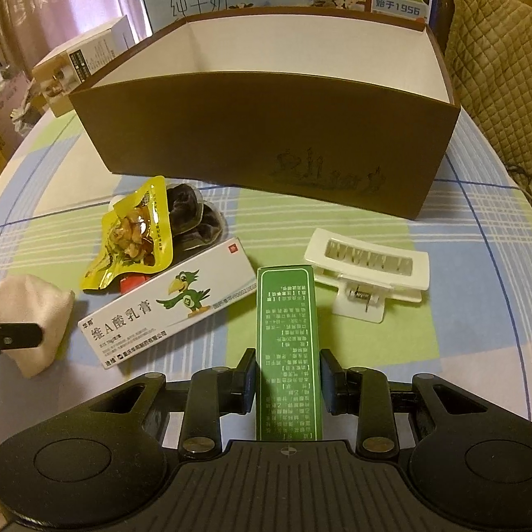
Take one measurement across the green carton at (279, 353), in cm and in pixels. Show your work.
Physical span ≈ 2.7 cm
Edge pixels: (255, 353), (318, 353)
Span in the image = 318 − 255 = 63 px
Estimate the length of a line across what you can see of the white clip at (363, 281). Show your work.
Physical span ≈ 5.3 cm
Edge pixels: (355, 318), (373, 243)
Span in the image = √((373 − 355)² + (318 − 243)²) = 77 px
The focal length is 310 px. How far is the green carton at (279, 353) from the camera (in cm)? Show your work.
Distance from the camera = focal length × physical span / span in the image = 310 × 2.7 / 63 = 13.3 cm
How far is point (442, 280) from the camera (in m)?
0.218
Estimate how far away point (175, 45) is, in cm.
31.4
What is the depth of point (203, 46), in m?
0.348
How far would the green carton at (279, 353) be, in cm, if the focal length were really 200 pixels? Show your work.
Distance from the camera = focal length × physical span / span in the image = 200 × 2.7 / 63 = 8.6 cm
